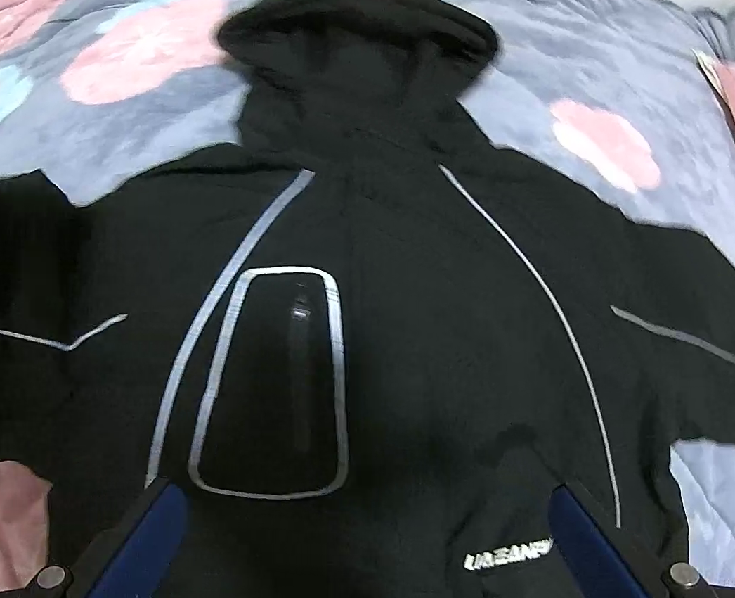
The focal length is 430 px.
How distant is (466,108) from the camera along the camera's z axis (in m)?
0.399

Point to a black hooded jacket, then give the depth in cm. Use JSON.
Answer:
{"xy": [408, 328], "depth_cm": 29.8}

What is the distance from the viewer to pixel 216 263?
30.0 centimetres

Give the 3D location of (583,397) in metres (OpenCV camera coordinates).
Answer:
(0.163, 0.070, 0.290)

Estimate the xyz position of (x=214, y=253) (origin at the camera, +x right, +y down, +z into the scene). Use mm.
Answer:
(-111, -35, 302)

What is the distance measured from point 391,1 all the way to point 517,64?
182mm

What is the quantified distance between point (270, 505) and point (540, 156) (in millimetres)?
386

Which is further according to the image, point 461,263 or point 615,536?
point 461,263

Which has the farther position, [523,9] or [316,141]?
[523,9]

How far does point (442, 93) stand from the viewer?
14.64 inches

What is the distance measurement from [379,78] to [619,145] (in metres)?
0.285

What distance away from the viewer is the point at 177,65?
38.2cm

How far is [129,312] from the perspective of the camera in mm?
277

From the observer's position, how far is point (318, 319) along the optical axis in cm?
29.5

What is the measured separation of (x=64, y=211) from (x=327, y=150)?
0.227 metres

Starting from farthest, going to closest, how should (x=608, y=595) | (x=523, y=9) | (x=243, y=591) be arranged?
(x=523, y=9) > (x=243, y=591) > (x=608, y=595)

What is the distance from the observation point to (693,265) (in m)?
0.344

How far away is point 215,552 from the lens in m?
0.224
